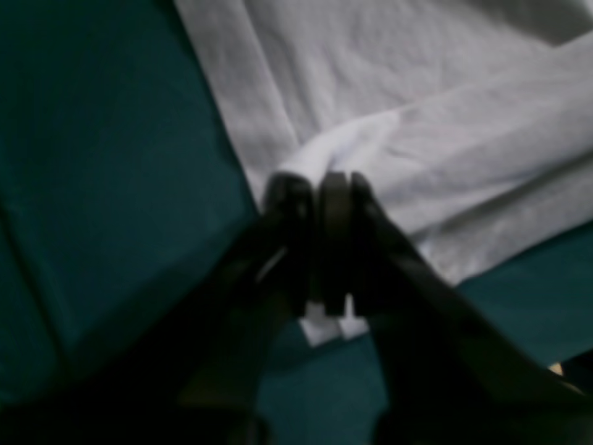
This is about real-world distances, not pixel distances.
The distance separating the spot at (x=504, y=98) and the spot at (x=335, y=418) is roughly 17.5 centimetres.
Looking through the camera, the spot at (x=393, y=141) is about 14.3 centimetres away.
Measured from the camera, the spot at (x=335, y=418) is 16.7 centimetres away.
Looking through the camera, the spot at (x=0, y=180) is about 15.6 centimetres away.
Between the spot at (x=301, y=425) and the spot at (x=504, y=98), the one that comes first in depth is the spot at (x=504, y=98).
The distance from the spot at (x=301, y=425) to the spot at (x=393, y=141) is 14.4 centimetres.
